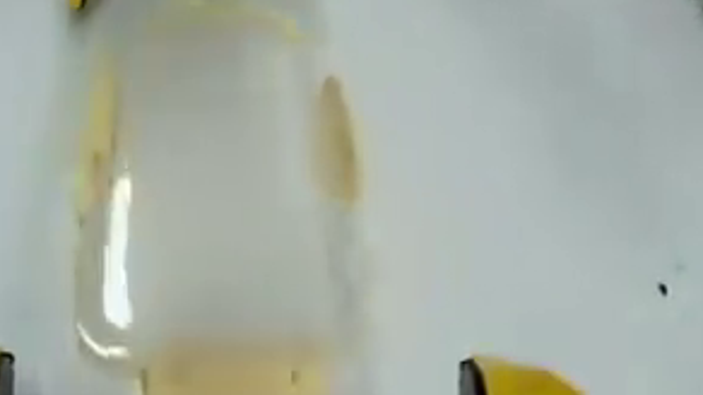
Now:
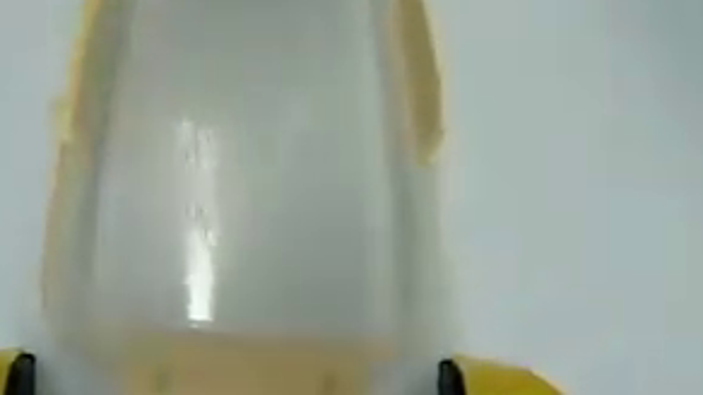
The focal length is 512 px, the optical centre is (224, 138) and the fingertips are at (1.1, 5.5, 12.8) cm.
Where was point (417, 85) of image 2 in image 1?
[341, 160]
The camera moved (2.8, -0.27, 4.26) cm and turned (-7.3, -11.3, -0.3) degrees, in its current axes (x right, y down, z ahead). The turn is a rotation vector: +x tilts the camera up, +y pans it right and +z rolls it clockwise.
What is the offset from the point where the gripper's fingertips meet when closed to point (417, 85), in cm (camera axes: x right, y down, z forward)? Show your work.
Same point in image 1: (341, 160)
Lens distortion: too large to triangulate
Estimated depth ≈ 16.6 cm
Right of the camera ≈ 6.6 cm
Down from the camera ≈ -1.8 cm
From the fingertips = (right, down, depth) - fingertips = (6.6, -1.8, 16.6) - (1.1, 5.5, 12.8) = (5.5, -7.3, 3.8) cm
If I closed now, would that point be between the fingertips? no
